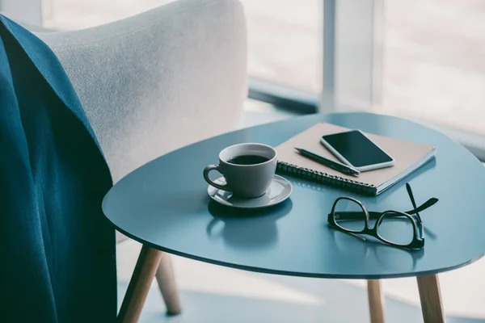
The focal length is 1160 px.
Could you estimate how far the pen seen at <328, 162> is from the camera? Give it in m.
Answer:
1.94 m
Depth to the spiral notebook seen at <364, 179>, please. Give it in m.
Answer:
1.88 m
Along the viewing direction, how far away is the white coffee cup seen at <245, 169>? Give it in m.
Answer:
1.81 m
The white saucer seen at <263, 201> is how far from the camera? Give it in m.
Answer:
1.83 m
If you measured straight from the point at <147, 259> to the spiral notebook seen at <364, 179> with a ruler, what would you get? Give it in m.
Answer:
0.40 m
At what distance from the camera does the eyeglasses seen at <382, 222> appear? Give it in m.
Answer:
1.77 m
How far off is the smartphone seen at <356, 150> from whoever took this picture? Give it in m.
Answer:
1.98 m
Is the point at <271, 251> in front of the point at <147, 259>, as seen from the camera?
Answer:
yes
